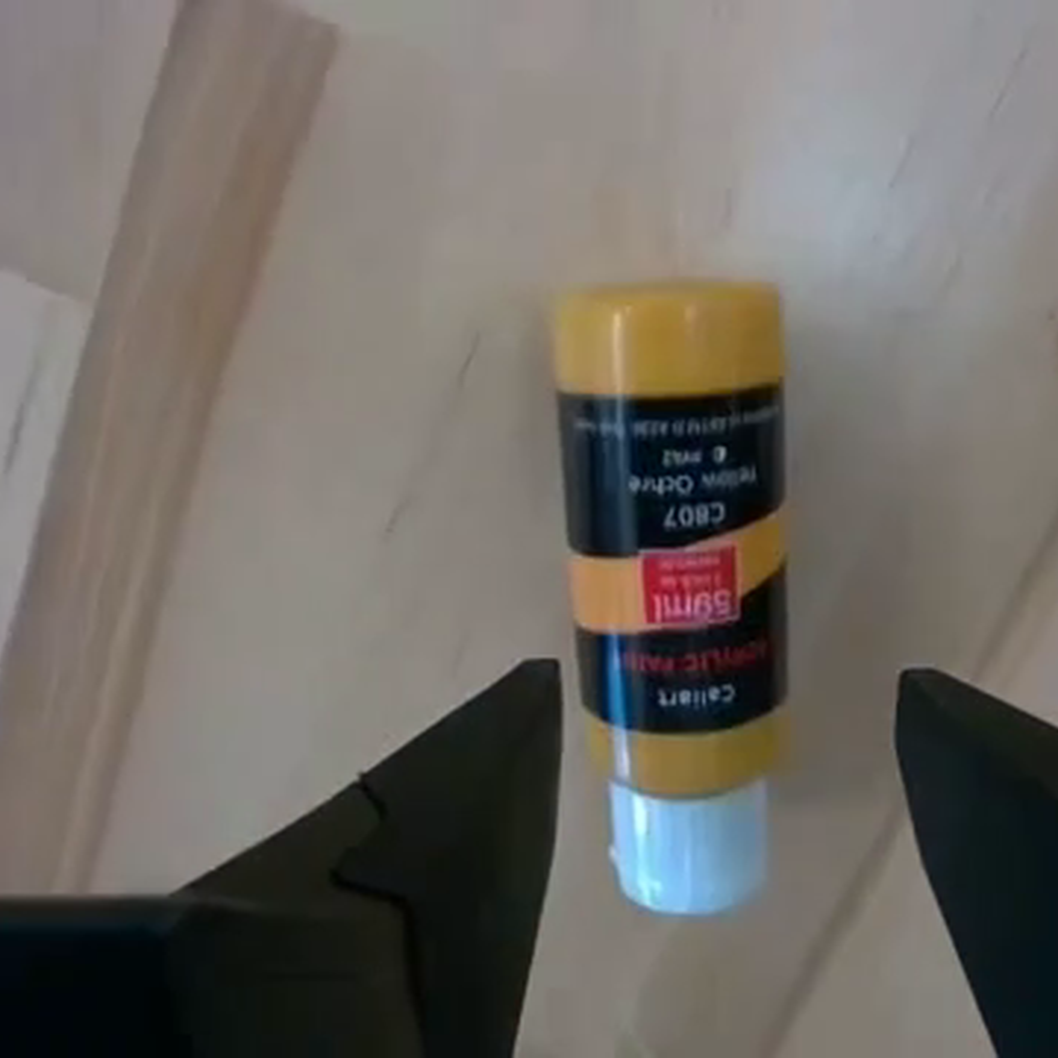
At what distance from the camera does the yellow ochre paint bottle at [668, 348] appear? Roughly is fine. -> 12 cm
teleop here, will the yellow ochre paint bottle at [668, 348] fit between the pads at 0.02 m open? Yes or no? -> No
